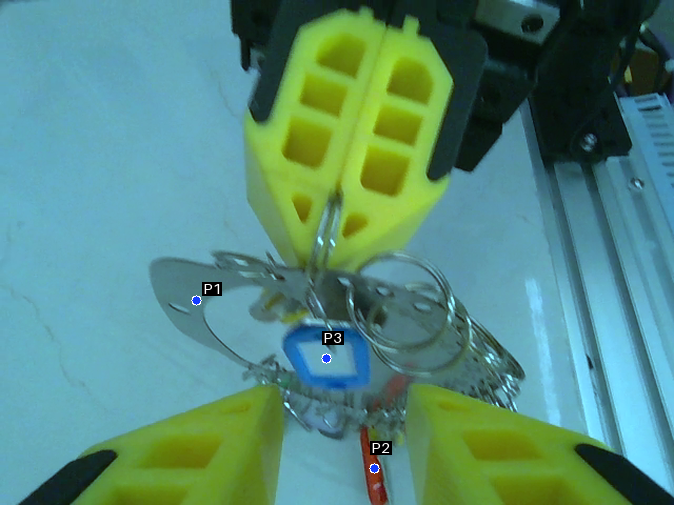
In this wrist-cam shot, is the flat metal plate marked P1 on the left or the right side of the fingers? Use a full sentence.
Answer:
In the photo, the flat metal plate marked P1 is found to the left of the gripper.
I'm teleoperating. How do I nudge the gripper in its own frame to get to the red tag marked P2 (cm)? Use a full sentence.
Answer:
To touch the red tag marked P2, the robot must shift its gripper 1.9 cm right, 14.8 cm down and 9.4 cm forward.
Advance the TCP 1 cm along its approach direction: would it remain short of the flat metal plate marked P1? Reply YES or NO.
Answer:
YES
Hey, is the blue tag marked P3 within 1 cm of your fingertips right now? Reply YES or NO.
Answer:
NO
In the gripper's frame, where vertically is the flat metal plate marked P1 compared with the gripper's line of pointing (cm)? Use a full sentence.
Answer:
In the gripper frame, the vertical correction needed to align with the flat metal plate marked P1 is 0.8 cm up.
